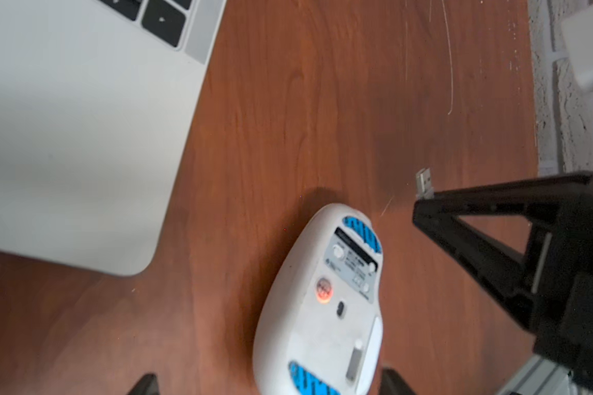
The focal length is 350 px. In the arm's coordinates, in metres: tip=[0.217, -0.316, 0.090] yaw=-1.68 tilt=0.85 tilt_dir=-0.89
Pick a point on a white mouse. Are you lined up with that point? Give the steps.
White mouse: pixel (319, 330)
Going straight down, the gripper lands at: (166, 317)
Gap right in the picture ≈ 0.066 m
Gap up in the picture ≈ -0.011 m
Picture right, in the arm's axes = (cos(yaw), sin(yaw)) = (cos(-1.68), sin(-1.68)) = (-0.109, -0.994)
Picture up, in the arm's axes = (-sin(yaw), cos(yaw)) = (0.994, -0.109)
Move = gap right × picture right + gap up × picture up = 0.066 × (-0.109, -0.994) + (-0.011) × (0.994, -0.109) = (-0.018, -0.064) m
Goal = tip + move = (0.217, -0.316) + (-0.018, -0.064) = (0.199, -0.380) m
Distance to move = √((-0.018)² + (-0.064)²) = 0.066 m
Lined up (within 0.02 m)? 0.066 ≥ 0.02, so no
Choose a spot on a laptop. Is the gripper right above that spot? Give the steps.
Laptop: pixel (6, 3)
Going straight down, the gripper lands at: (166, 317)
Gap right in the picture ≈ -0.063 m
Gap up in the picture ≈ 0.111 m
Picture right, in the arm's axes = (cos(yaw), sin(yaw)) = (cos(-1.68), sin(-1.68)) = (-0.109, -0.994)
Picture up, in the arm's axes = (-sin(yaw), cos(yaw)) = (0.994, -0.109)
Move = gap right × picture right + gap up × picture up = -0.063 × (-0.109, -0.994) + 0.111 × (0.994, -0.109) = (0.117, 0.051) m
Goal = tip + move = (0.217, -0.316) + (0.117, 0.051) = (0.334, -0.265) m
Distance to move = √(0.117² + 0.051²) = 0.128 m
Lined up (within 0.02 m)? 0.128 ≥ 0.02, so no
